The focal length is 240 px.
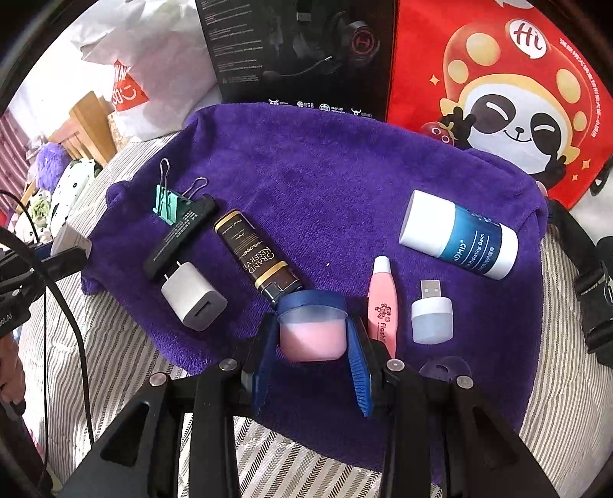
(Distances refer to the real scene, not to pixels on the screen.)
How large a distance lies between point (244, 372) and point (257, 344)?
0.060 ft

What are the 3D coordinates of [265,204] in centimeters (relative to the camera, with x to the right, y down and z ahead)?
(-3.4, -4.2, 17.0)

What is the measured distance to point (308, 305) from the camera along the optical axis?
11.1 centimetres

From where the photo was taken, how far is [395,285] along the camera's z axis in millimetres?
133

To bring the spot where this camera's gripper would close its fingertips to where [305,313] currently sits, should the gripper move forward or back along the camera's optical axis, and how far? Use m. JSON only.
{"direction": "back", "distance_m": 0.020}

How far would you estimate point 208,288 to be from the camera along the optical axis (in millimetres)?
117

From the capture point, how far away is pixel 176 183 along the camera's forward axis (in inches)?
7.64

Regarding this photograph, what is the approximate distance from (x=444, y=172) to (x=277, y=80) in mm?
191

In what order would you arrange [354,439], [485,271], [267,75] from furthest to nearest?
1. [267,75]
2. [485,271]
3. [354,439]

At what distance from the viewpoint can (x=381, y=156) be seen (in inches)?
6.69

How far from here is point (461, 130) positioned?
0.476ft

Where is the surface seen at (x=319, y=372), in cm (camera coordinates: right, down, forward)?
(0.4, 5.9, 11.5)

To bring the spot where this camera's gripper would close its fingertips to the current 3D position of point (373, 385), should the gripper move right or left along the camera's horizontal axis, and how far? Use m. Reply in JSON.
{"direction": "right", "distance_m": 0.020}

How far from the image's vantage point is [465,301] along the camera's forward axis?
0.403ft

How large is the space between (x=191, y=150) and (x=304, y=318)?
0.679ft

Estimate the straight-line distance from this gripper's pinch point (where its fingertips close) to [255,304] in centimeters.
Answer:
3.7

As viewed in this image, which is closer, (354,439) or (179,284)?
(354,439)

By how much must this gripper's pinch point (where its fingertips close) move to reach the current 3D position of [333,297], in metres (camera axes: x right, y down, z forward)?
(0.010, -0.019, -0.015)

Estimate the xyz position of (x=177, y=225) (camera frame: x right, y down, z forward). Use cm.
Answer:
(-10.2, -2.7, 15.7)

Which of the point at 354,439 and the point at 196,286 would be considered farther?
the point at 196,286

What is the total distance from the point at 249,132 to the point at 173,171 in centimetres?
8.5

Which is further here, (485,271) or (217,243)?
(217,243)

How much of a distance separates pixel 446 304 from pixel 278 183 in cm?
14.7

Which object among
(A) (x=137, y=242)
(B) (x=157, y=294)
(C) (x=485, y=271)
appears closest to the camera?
(C) (x=485, y=271)

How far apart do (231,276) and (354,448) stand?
0.405ft

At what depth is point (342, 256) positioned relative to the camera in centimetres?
14.5

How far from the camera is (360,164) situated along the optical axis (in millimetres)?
177
